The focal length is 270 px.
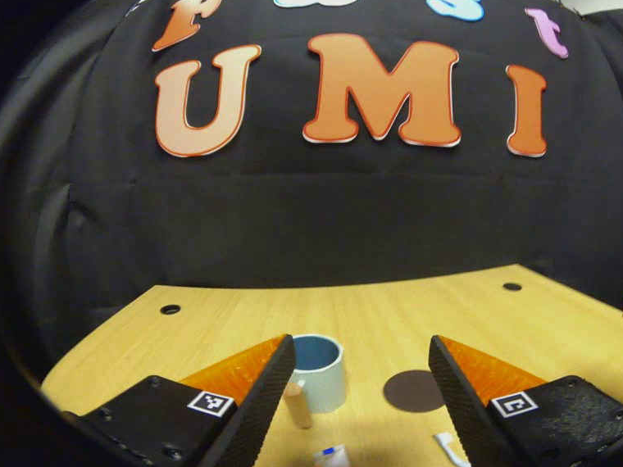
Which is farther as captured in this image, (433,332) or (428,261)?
(428,261)

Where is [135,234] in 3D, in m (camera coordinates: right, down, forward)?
(-0.560, 0.010, 0.693)

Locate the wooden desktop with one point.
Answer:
(571, 333)

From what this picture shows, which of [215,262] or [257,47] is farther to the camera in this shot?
[215,262]

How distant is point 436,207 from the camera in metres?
0.634

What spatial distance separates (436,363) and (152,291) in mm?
844

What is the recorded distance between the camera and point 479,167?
23.36 inches

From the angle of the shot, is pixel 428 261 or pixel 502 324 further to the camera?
pixel 428 261

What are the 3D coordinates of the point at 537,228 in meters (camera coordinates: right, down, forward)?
(0.738, -0.009, 0.631)

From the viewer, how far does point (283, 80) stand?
54.1 cm

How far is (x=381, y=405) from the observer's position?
29.0cm

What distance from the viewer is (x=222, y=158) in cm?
61.5

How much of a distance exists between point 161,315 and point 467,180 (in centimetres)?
91.3

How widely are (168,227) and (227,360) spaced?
2.245ft

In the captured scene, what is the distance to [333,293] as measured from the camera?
2.283 feet

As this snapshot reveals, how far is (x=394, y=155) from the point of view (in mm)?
593

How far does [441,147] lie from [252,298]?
680mm

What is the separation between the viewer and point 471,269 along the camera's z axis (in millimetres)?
709
